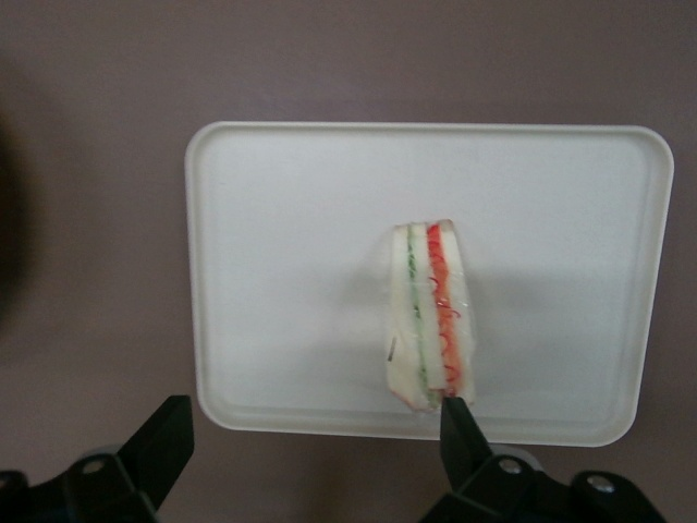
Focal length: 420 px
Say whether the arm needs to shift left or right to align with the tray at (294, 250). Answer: left
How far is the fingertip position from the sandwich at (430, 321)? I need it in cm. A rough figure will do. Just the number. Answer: 17
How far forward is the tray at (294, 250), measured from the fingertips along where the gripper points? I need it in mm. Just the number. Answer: 200
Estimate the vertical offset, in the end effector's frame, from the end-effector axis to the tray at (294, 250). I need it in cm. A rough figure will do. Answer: up by 3
